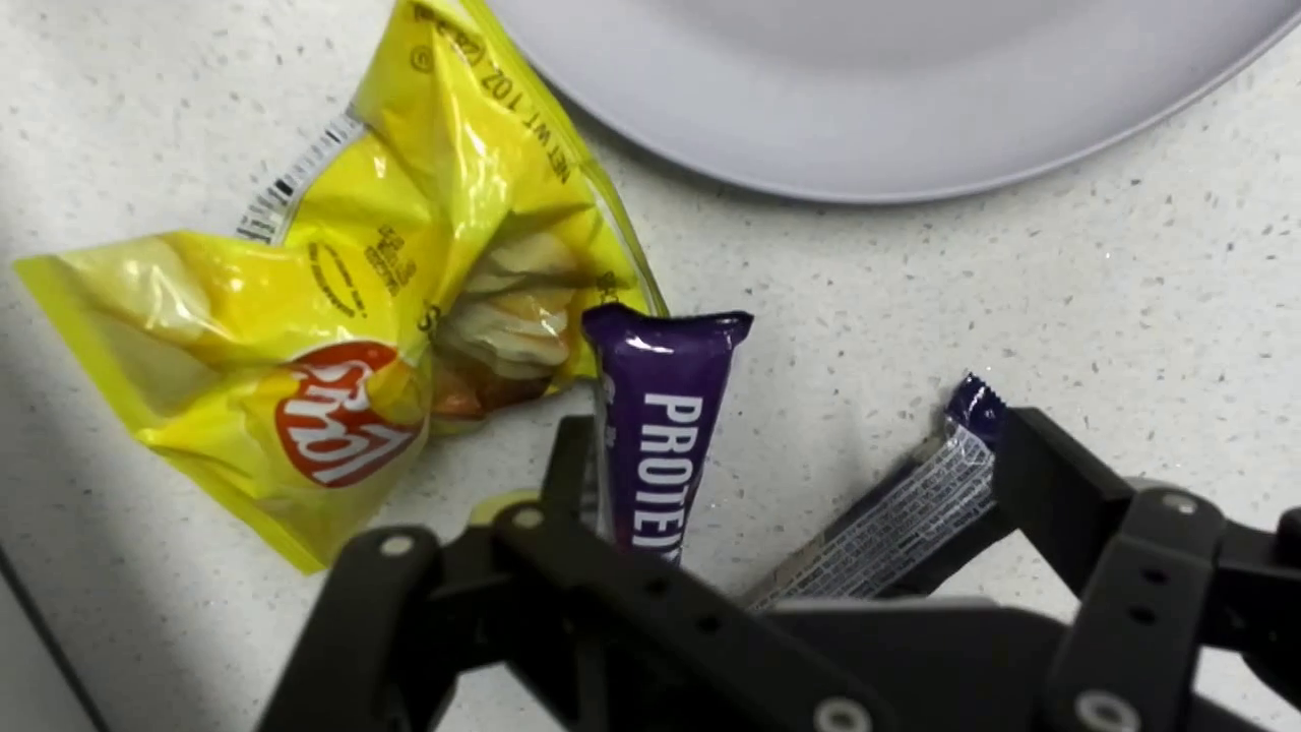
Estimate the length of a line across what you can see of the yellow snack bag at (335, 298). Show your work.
Real span ≈ 14.4 cm
Opposite edges: (137, 437), (574, 132)
Span in pixels = sqrt((574 - 137)^2 + (437 - 132)^2) = 533 px
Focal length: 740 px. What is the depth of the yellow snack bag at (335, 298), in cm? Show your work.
Distance = focal length * real span / span in pixels = 740 * 14.4 / 533 = 20.0 cm
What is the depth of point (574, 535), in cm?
10.5
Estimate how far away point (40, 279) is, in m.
0.166
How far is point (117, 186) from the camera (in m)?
0.235
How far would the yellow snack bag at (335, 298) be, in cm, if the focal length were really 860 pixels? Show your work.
Distance = focal length * real span / span in pixels = 860 * 14.4 / 533 = 23.2 cm
